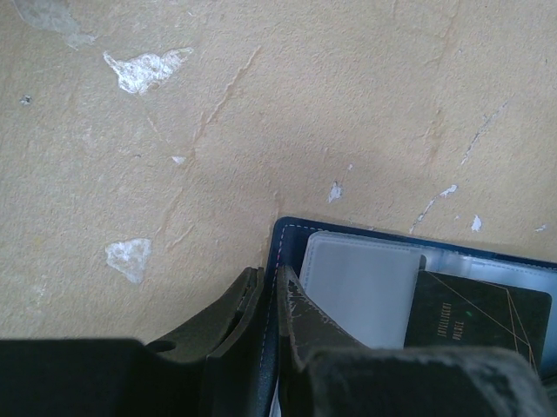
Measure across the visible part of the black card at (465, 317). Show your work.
True size ≈ 5.7 cm
Opposite edges: (412, 308), (545, 331)
Size in pixels = √((545 − 412)² + (331 − 308)²) = 135 px
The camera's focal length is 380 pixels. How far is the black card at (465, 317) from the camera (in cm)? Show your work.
Depth = focal length × true size ÷ size in pixels = 380 × 5.7 ÷ 135 = 16.0 cm
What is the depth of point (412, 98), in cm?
16.1
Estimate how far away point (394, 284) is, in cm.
15.9
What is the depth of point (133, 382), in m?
0.034
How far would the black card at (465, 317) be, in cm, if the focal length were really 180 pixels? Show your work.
Depth = focal length × true size ÷ size in pixels = 180 × 5.7 ÷ 135 = 7.6 cm
